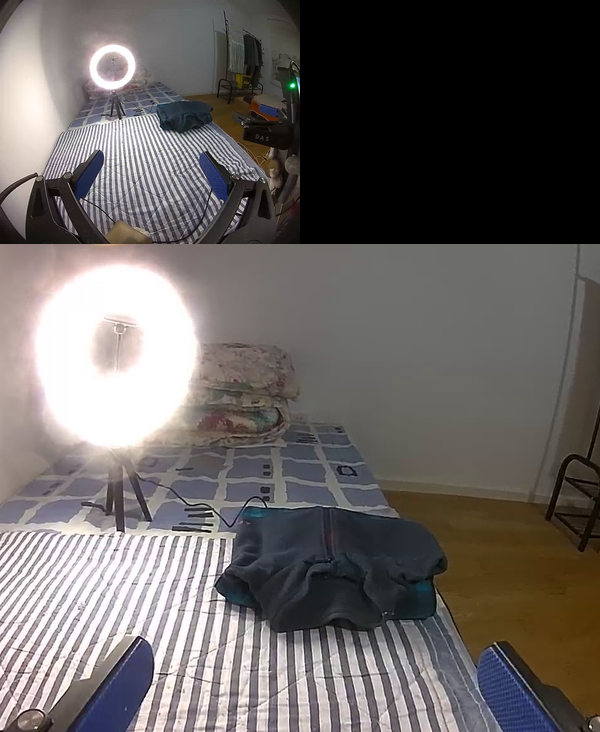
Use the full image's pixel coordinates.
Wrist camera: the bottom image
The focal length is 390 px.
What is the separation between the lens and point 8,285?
0.686m

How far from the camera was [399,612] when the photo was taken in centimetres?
51.3

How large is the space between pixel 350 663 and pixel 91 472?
0.843 m

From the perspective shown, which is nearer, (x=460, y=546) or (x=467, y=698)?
(x=467, y=698)

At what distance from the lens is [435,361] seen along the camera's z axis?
183.9 centimetres

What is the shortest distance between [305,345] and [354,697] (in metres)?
1.633

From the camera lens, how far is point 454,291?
1713mm

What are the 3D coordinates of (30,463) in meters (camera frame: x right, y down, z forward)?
(-0.771, -0.086, 0.937)

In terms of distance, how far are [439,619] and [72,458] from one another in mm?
1072

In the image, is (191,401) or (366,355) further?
(366,355)

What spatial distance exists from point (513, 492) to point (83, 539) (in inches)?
88.26

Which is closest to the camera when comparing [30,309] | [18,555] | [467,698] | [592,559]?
[467,698]

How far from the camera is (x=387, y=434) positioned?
1945 mm

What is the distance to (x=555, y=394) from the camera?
6.359 feet

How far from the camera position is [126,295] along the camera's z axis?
1.764 ft

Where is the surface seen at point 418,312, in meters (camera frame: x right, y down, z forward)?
(0.574, -0.874, 1.745)

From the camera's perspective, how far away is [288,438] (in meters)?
1.380

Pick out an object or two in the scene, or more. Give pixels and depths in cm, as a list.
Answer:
- small tripod (116, 490): 67.4 cm
- dark blue garment (336, 569): 50.7 cm
- wooden floor (566, 623): 100.8 cm
